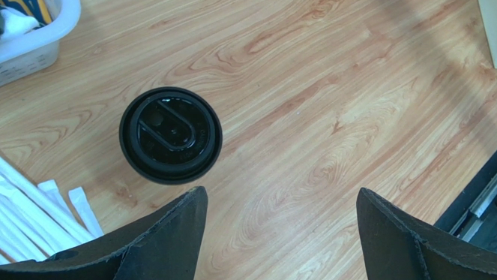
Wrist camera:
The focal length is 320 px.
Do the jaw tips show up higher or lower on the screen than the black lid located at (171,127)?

Lower

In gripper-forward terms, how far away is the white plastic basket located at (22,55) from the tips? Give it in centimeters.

14.6 centimetres

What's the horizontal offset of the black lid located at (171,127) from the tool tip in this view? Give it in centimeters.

9.8 centimetres to the left

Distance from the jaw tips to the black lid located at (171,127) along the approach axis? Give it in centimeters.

11.8 centimetres

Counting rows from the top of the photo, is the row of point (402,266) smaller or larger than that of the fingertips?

Larger

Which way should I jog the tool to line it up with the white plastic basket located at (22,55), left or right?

Left

